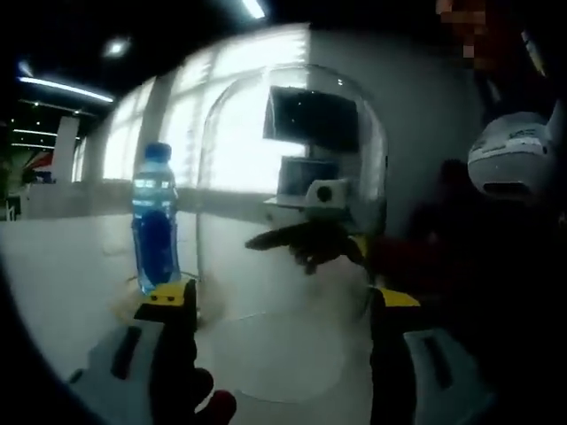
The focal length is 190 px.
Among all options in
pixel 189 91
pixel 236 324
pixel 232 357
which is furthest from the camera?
pixel 189 91

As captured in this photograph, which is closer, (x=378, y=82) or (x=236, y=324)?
(x=236, y=324)

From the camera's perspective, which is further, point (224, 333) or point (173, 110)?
point (173, 110)

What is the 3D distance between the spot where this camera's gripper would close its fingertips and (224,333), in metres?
0.15

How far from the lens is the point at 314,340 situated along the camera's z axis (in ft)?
0.62

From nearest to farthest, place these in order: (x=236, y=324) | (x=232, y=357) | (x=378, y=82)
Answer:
1. (x=232, y=357)
2. (x=236, y=324)
3. (x=378, y=82)

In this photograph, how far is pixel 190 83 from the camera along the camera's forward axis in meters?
1.64

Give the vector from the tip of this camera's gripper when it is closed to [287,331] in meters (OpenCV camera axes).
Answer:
(0.001, 0.112, 0.082)

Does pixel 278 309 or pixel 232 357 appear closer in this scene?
pixel 232 357

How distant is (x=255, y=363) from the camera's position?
147mm

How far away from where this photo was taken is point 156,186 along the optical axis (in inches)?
7.17

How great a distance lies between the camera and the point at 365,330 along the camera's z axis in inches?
7.94

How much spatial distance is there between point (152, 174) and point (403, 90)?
5.228ft

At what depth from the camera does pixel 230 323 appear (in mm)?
208

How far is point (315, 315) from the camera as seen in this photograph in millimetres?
245

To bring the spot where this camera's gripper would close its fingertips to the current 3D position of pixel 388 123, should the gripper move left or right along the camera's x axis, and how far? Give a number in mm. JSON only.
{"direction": "right", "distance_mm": 709}

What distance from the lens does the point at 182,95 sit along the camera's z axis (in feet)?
5.50

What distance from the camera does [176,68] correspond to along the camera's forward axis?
172.1 centimetres

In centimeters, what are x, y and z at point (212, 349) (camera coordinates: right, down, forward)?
(-8.7, 16.2, 15.4)

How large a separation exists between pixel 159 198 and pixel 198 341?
6.95 inches

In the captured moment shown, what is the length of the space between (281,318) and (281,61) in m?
1.84

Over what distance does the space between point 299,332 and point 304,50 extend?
191.9 centimetres

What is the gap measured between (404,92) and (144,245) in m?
1.64

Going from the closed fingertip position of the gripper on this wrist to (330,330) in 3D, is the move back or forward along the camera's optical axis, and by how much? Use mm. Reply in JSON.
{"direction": "forward", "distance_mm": 84}

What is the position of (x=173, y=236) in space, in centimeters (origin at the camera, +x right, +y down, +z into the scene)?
(-15.3, 3.9, 21.2)

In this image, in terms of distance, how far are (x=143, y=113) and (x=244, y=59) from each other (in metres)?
1.81

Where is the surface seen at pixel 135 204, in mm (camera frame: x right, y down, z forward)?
(-185, -4, 172)
